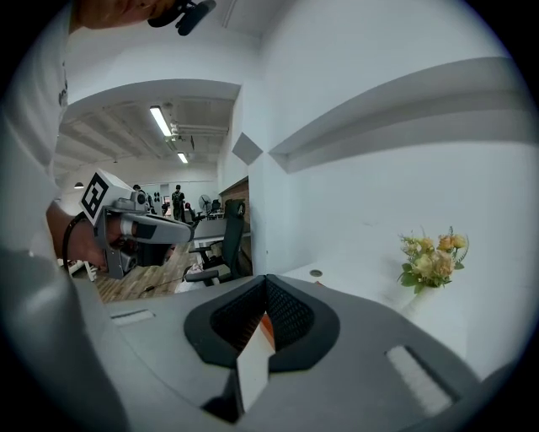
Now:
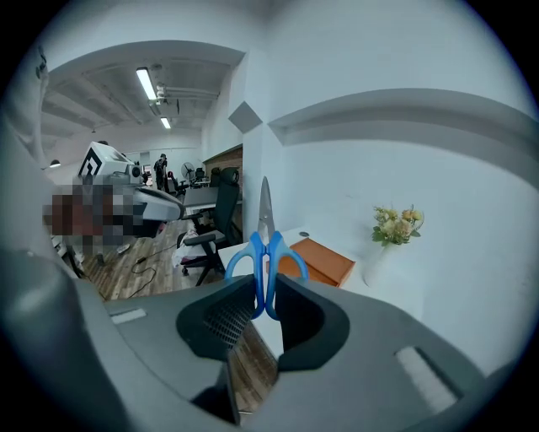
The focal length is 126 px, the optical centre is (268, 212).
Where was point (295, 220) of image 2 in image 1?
[308, 255]
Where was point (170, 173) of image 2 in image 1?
[188, 204]
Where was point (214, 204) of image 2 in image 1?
[222, 237]
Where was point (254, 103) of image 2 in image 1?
[253, 133]
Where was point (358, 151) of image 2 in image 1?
[370, 167]
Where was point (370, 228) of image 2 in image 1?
[397, 264]
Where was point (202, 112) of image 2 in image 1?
[216, 147]
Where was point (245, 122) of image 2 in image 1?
[247, 153]
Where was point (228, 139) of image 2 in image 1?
[238, 171]
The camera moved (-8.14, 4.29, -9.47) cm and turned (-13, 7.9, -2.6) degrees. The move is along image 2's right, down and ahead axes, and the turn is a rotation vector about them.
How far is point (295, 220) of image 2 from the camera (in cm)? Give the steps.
Match in image 1: (308, 255)
Lens distortion: small
Corrected for the turn = (308, 255) rotated by (13, -7.9, 2.6) degrees = (287, 225)
Parallax in x = 287 - 295 = -8 px, too small to triangulate
Estimated depth: about 98.8 cm
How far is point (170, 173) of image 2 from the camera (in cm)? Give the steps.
Match in image 1: (188, 204)
Lens distortion: too large to triangulate
Estimated depth: about 425.4 cm
